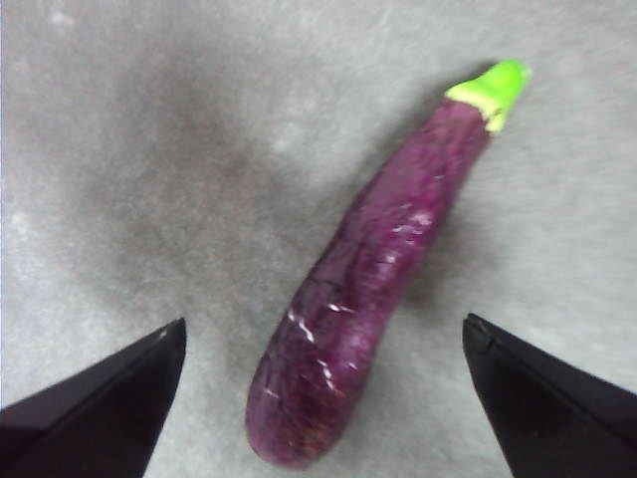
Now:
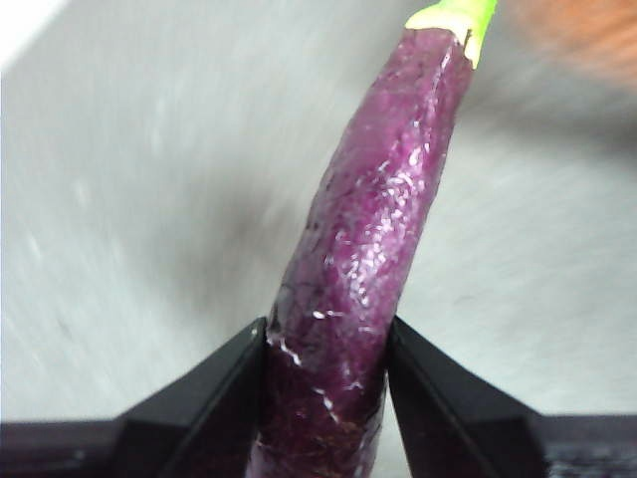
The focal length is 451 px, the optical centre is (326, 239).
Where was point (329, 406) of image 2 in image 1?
moved
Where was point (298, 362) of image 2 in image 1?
moved
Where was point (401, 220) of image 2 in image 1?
moved
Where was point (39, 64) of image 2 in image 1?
out of view
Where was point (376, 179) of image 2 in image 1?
moved
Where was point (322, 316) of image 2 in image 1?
moved
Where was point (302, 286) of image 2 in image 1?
moved
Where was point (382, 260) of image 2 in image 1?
moved
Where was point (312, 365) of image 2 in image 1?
moved
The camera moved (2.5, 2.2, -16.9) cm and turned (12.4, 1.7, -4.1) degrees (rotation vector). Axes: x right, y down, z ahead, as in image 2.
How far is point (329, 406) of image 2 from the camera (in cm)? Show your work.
Same point in image 1: it moved, so can't triangulate
Estimated depth: about 10.6 cm
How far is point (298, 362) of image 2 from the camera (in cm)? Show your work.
Same point in image 1: it moved, so can't triangulate
Estimated depth: about 10.7 cm
